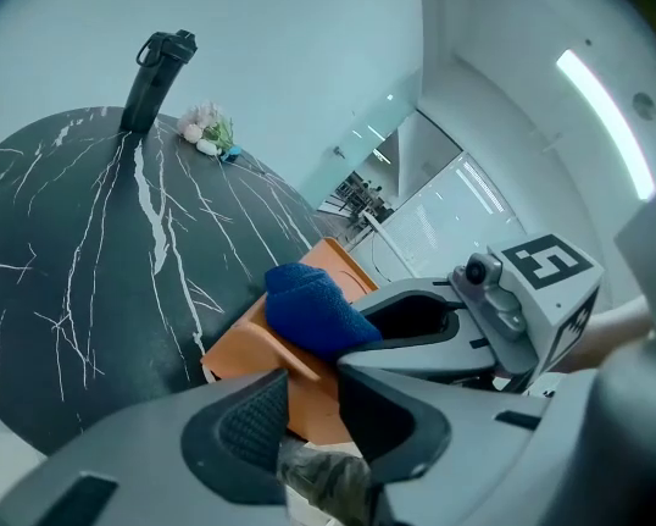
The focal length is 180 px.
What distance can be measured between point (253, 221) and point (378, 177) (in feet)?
10.006

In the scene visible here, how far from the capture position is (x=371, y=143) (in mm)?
2260

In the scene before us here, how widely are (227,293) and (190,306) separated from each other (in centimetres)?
4.6

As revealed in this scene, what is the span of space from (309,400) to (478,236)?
294.9 centimetres

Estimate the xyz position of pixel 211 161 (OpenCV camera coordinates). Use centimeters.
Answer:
(-26.4, -24.2, 35.4)

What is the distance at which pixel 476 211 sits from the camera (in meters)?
2.141

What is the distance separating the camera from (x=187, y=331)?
12.7 centimetres

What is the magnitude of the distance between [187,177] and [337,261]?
0.985 ft

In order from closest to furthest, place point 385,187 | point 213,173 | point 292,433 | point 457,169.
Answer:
point 292,433, point 213,173, point 457,169, point 385,187

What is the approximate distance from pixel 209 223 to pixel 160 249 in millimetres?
91

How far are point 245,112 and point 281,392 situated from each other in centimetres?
147.4

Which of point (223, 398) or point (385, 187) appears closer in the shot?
point (223, 398)

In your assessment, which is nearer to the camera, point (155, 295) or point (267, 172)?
point (155, 295)

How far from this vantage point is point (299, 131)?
140.7 cm

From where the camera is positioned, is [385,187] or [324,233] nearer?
[324,233]

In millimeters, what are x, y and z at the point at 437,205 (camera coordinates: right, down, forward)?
(1523, -805, 2374)

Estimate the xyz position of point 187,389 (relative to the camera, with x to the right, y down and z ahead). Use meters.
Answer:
(-0.105, 0.096, 0.097)

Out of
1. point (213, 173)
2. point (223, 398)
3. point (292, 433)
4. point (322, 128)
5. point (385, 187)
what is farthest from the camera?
point (385, 187)

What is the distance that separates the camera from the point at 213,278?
0.183 m

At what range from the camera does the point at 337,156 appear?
2.057 meters

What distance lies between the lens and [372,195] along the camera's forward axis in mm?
2991

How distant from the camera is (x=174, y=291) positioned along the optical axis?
0.458 ft

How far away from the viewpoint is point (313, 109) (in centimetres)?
130.2
